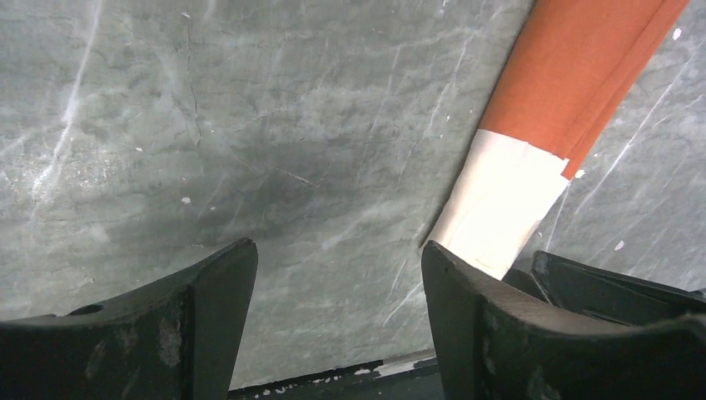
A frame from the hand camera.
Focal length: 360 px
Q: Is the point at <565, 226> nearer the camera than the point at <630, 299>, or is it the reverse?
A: point at <630, 299>
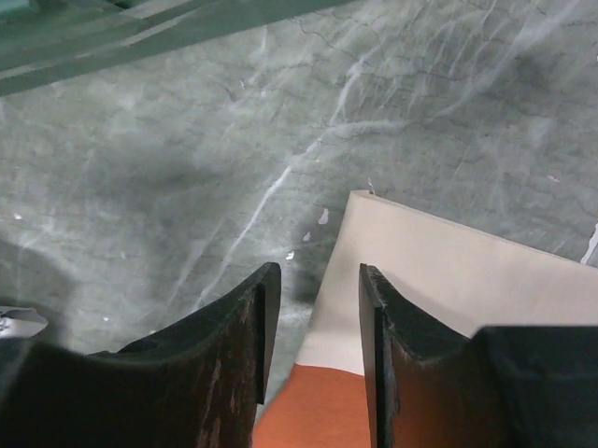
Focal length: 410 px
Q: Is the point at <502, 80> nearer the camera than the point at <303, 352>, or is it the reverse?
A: point at <502, 80>
